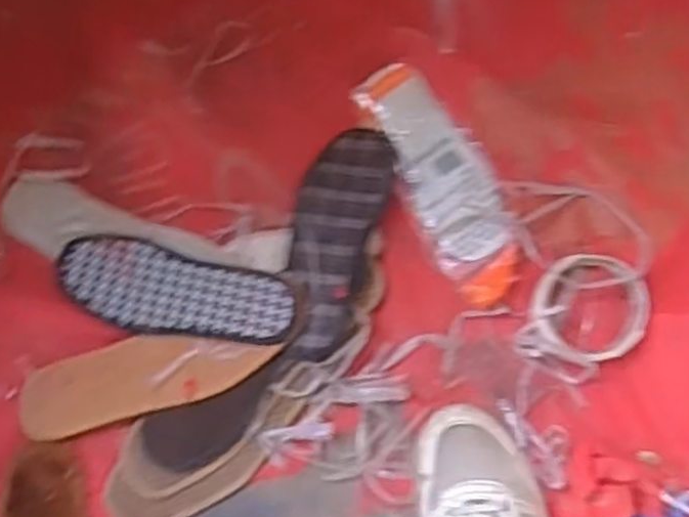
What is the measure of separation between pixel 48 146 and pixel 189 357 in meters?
0.222

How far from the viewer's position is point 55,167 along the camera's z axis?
666 millimetres

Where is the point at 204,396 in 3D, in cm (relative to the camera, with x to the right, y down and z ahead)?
(-11.0, 10.8, 61.5)

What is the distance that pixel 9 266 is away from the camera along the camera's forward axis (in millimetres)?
645

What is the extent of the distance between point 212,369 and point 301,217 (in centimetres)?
14.2

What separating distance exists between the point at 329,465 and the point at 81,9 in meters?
0.463

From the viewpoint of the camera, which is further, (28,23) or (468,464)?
(28,23)

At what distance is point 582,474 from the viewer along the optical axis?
0.584m

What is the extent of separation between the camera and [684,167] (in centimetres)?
68.3

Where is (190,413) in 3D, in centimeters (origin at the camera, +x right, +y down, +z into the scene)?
(-12.0, 12.1, 61.6)

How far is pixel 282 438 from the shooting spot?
2.031 feet

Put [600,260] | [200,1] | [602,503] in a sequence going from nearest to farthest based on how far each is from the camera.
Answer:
[602,503] < [600,260] < [200,1]

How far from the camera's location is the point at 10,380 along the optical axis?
0.635 meters

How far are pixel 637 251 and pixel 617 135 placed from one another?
10.7 cm

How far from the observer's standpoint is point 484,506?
0.569 meters

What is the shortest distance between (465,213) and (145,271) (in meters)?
0.271

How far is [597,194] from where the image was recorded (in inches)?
26.43

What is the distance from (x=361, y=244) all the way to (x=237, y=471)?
0.204 meters

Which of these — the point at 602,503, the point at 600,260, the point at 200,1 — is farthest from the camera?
the point at 200,1

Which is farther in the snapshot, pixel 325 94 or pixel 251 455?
pixel 325 94

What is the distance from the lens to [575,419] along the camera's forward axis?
64.2cm

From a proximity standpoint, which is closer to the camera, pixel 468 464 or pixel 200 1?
pixel 468 464

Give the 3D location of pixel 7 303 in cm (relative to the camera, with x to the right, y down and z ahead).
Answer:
(-27.7, 3.7, 64.2)
